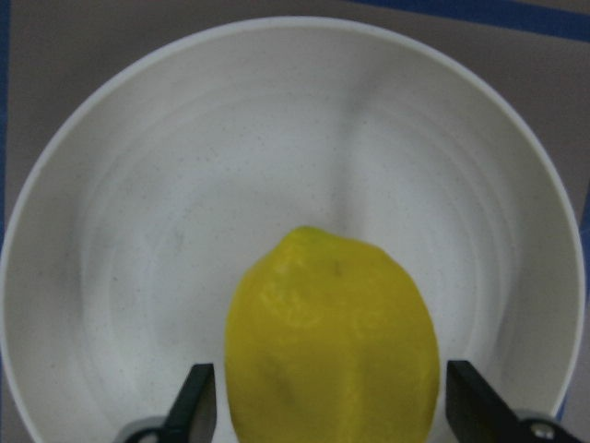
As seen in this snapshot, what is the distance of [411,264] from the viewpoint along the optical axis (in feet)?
0.548

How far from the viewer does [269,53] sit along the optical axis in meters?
0.138

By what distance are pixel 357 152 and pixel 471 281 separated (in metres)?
0.068

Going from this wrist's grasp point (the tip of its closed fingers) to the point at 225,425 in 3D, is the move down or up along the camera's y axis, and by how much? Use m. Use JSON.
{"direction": "down", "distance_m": 0.023}

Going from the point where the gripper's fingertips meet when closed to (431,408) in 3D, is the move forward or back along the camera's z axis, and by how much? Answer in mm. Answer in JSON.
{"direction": "back", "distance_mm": 41}

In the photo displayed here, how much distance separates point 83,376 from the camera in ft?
0.516

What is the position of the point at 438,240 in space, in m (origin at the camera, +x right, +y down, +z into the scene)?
(0.053, 0.008, 0.165)

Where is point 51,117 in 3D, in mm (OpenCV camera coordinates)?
(-90, -36, 154)

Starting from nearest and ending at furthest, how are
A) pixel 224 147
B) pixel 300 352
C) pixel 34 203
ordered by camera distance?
pixel 300 352, pixel 34 203, pixel 224 147

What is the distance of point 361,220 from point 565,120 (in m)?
0.088

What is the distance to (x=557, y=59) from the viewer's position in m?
0.160

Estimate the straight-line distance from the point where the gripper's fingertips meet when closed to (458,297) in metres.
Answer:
0.060

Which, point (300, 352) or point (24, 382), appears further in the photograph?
point (24, 382)

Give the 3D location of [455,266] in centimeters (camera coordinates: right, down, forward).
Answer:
(6.1, 1.9, 16.7)

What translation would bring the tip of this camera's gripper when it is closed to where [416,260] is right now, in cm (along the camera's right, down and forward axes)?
(3.4, -4.4, 0.7)

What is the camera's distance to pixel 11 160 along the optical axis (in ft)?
0.509

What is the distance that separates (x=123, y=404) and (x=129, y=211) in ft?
0.247

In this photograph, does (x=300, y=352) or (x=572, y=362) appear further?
(x=572, y=362)

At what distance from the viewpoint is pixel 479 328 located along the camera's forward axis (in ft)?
0.557

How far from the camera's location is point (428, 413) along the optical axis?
0.117 metres

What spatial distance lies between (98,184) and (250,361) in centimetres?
8.3

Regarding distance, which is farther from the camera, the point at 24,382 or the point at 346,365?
the point at 24,382

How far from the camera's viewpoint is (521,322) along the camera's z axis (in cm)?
16.3

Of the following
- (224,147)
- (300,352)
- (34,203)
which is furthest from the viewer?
(224,147)

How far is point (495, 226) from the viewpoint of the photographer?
0.526ft

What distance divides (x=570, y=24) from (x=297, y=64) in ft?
0.347

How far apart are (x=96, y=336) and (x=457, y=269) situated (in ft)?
0.461
